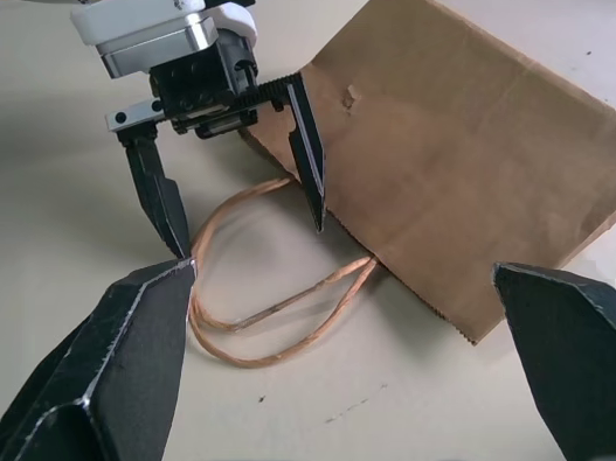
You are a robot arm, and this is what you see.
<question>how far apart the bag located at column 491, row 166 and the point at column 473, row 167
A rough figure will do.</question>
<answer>1cm.</answer>
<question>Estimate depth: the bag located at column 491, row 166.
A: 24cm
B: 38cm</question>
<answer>A</answer>
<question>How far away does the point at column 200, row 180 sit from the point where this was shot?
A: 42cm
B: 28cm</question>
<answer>B</answer>
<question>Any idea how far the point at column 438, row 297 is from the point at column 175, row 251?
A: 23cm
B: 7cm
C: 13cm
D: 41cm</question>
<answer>C</answer>
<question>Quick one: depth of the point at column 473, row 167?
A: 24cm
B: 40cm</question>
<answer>A</answer>
